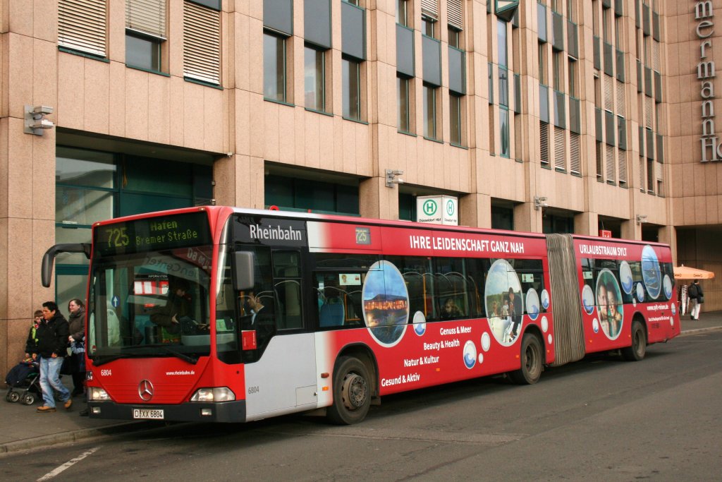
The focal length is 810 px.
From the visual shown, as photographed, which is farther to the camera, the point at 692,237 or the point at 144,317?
the point at 692,237

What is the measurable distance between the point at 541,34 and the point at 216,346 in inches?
1077

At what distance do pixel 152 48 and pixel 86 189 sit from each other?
3426 mm

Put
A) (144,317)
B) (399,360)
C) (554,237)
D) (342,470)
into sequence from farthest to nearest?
(554,237)
(399,360)
(144,317)
(342,470)

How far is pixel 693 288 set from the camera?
128 feet

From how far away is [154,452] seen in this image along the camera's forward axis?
9961mm

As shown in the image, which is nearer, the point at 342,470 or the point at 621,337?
the point at 342,470

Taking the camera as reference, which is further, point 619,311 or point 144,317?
point 619,311

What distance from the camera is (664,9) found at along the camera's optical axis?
44688mm

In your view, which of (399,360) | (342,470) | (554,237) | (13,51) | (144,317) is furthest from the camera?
(554,237)

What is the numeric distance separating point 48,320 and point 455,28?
19419 millimetres

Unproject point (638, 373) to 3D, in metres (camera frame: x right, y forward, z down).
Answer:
(5.86, 17.16, 2.80)

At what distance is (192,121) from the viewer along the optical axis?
18375 millimetres

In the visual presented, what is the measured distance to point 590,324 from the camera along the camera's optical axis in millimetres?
18266

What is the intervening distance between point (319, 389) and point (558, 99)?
2630 centimetres

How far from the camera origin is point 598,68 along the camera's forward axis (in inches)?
1487

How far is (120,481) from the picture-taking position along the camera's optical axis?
820 cm

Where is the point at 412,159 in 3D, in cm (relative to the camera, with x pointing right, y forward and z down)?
(160, 2506, -250)

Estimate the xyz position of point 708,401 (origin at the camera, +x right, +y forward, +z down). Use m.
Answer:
(5.37, 12.54, 2.47)

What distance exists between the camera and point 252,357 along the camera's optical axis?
9.78 meters

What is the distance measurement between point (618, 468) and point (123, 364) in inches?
232

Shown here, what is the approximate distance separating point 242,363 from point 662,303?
1549 centimetres

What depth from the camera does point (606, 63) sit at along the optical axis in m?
38.4
